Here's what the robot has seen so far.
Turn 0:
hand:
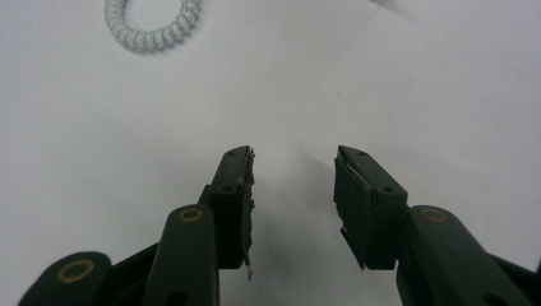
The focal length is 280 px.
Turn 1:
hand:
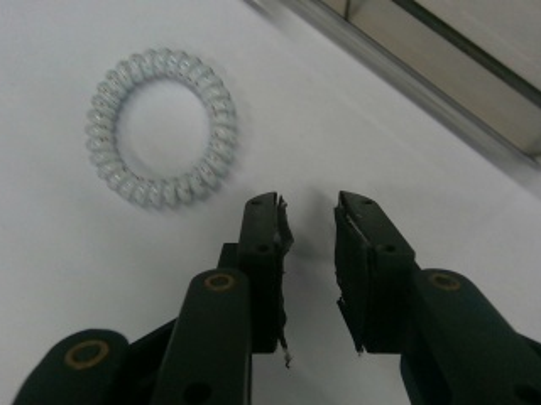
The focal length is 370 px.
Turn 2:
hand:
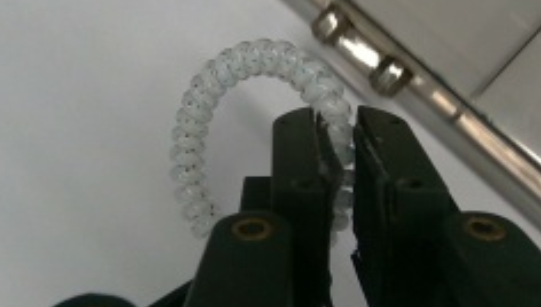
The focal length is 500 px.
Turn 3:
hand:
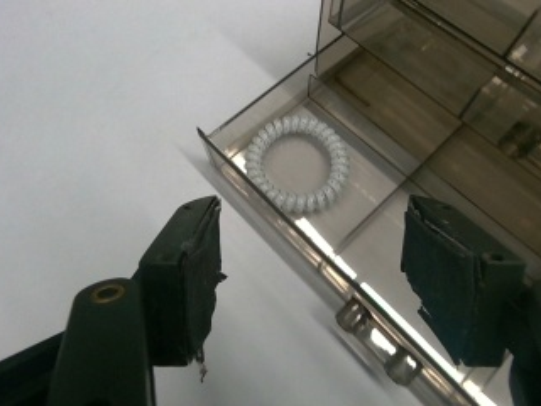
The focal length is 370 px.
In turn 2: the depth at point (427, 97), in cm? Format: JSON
{"estimate_cm": 16.5}
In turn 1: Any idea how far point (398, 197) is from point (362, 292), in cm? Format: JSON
{"estimate_cm": 5.4}
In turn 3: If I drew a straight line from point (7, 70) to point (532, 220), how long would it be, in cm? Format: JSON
{"estimate_cm": 30.0}
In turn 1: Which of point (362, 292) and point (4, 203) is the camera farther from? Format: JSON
{"estimate": "point (4, 203)"}
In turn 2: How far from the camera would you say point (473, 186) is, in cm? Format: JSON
{"estimate_cm": 16.3}
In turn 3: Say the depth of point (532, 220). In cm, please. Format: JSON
{"estimate_cm": 17.1}
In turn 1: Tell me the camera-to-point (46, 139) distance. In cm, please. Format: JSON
{"estimate_cm": 13.5}
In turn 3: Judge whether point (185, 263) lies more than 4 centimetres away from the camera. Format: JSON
{"estimate": true}
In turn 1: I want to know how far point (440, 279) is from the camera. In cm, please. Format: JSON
{"estimate_cm": 6.8}
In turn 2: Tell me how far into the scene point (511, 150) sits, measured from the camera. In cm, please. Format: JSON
{"estimate_cm": 16.1}
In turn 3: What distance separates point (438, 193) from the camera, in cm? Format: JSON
{"estimate_cm": 17.8}
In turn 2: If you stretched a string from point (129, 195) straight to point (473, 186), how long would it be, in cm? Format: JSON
{"estimate_cm": 11.8}
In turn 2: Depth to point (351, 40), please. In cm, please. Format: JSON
{"estimate_cm": 15.7}
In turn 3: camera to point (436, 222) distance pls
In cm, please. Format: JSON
{"estimate_cm": 8.4}
